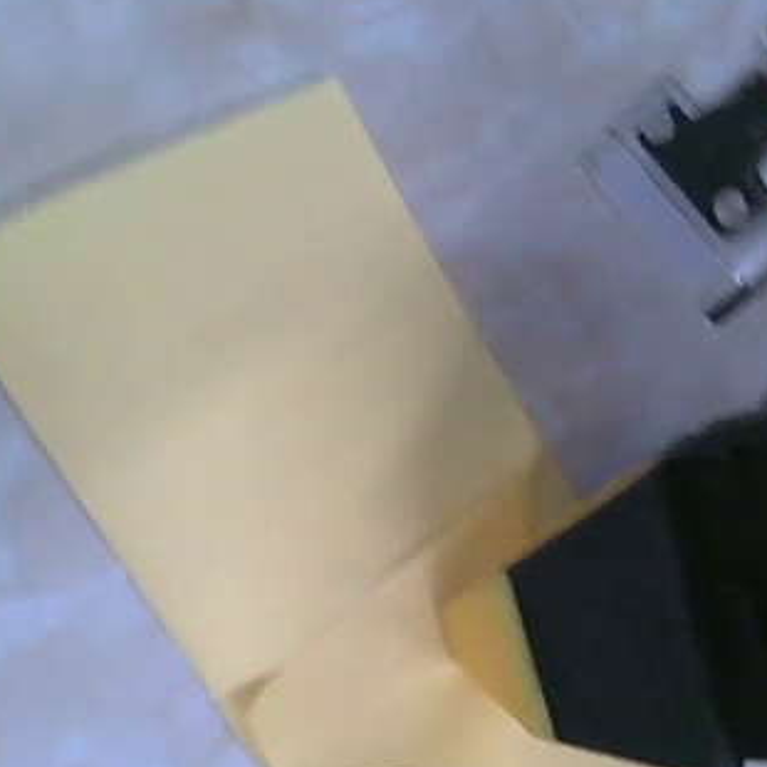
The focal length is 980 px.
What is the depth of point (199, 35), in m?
0.209
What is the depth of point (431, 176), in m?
0.230
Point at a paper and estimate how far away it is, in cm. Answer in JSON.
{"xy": [228, 335], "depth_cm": 20.6}
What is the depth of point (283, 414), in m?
0.209
